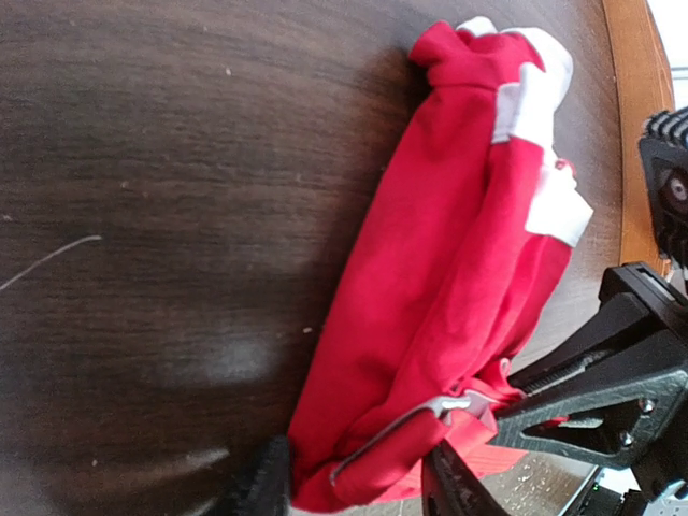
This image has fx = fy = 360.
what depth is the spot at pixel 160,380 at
Approximately 74 millimetres
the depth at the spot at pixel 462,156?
Approximately 92 millimetres
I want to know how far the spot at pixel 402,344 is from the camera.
Approximately 94 millimetres
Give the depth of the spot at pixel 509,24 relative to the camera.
Approximately 141 millimetres
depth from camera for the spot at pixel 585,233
Approximately 219 millimetres
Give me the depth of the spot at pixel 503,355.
Approximately 118 millimetres
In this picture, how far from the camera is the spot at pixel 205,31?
Approximately 69 millimetres
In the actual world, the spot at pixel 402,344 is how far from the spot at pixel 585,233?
Approximately 201 millimetres
